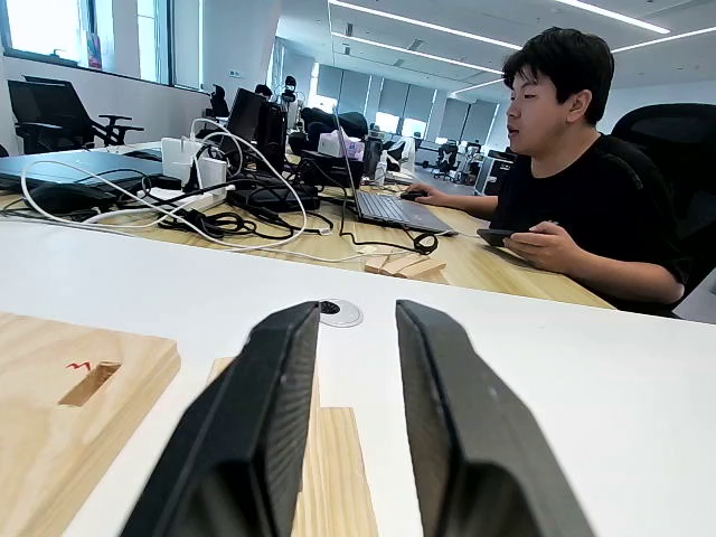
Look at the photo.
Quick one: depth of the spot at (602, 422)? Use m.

about 0.285 metres

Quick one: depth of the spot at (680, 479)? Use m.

about 0.242 metres

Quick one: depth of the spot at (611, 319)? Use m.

about 0.499 metres

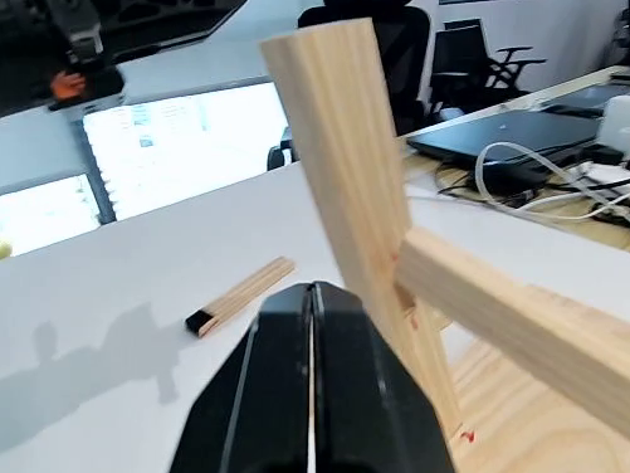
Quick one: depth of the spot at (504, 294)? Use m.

about 0.115 metres

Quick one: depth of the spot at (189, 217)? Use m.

about 0.571 metres

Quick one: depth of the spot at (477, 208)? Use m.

about 0.533 metres

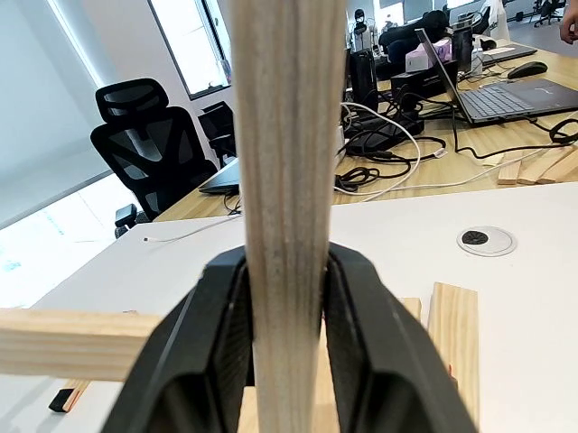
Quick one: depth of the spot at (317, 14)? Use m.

about 0.054 metres

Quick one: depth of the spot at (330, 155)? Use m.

about 0.068 metres

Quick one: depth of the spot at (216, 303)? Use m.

about 0.066 metres

